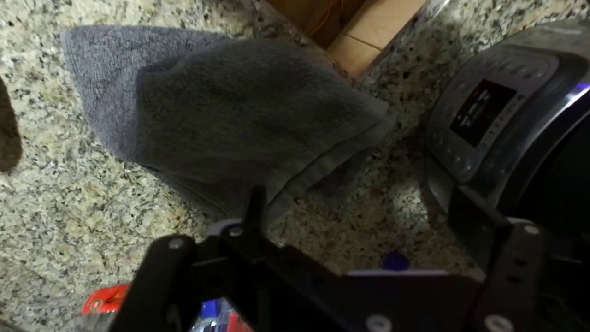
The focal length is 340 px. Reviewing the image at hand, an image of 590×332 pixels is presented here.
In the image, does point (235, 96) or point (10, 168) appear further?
point (10, 168)

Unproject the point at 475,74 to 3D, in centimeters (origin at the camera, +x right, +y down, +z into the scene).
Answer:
(14.9, -7.8, 28.3)

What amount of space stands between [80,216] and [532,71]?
50.5 centimetres

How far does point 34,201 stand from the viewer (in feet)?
1.41

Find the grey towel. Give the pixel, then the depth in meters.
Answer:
(240, 111), 0.313 meters

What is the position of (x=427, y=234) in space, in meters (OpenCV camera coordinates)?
(0.176, 0.092, 0.458)

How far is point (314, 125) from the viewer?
1.101 ft

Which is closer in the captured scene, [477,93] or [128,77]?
[477,93]

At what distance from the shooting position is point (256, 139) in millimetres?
336

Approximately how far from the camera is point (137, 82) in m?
0.30

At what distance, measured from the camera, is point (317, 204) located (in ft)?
1.43

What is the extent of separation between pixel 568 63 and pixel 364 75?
0.19m

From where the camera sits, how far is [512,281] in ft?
0.28

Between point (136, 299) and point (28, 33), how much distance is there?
0.40 metres

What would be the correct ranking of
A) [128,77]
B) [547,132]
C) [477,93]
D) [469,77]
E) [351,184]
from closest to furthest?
[547,132], [477,93], [469,77], [128,77], [351,184]

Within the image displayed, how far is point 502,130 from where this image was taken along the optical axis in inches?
8.89

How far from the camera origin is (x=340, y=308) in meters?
0.07

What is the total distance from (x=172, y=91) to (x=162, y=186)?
174 mm
